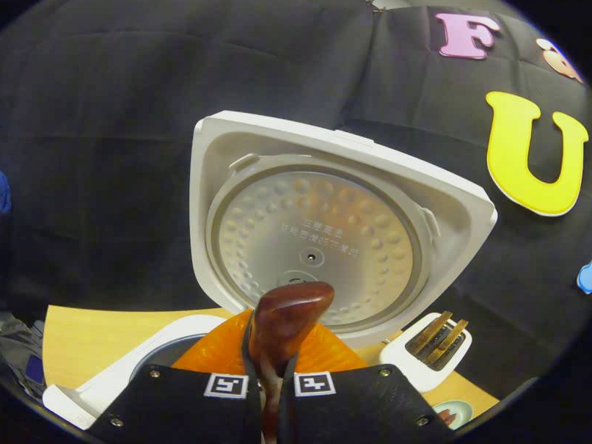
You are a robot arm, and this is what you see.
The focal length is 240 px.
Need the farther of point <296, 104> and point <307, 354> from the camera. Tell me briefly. Comparing point <307, 354> and point <296, 104>, the more distant object is point <296, 104>.
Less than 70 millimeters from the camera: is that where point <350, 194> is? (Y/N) N.
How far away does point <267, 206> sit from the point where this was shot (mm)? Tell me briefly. Relative to the camera, point <267, 206> sits at a depth of 176 millimeters.
